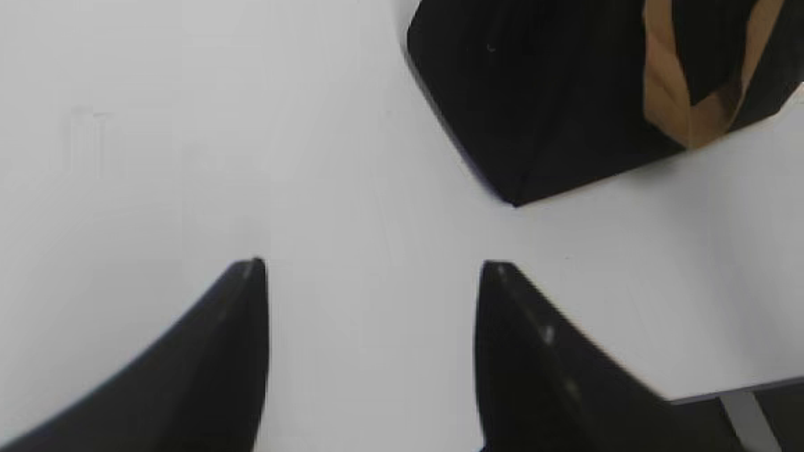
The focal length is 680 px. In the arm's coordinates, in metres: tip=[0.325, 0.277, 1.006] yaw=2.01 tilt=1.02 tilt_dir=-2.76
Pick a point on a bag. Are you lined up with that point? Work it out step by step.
Bag: at (568, 22)
Spot straight below the gripper: below the picture
Error right in the picture ≈ 0.098 m
Error up in the picture ≈ 0.178 m
Picture right, in the arm's axes = (cos(yaw), sin(yaw)) = (cos(2.01), sin(2.01)) = (-0.425, 0.905)
Picture up, in the arm's axes = (-sin(yaw), cos(yaw)) = (-0.905, -0.425)
Move = error right × picture right + error up × picture up = 0.098 × (-0.425, 0.905) + 0.178 × (-0.905, -0.425) = (-0.203, 0.013) m
Target = tip + move = (0.325, 0.277) + (-0.203, 0.013) = (0.122, 0.290) m
Length of the move = √((-0.203)² + 0.013²) = 0.203 m
Lined up (within 0.02 m)? 0.203 ≥ 0.02, so no
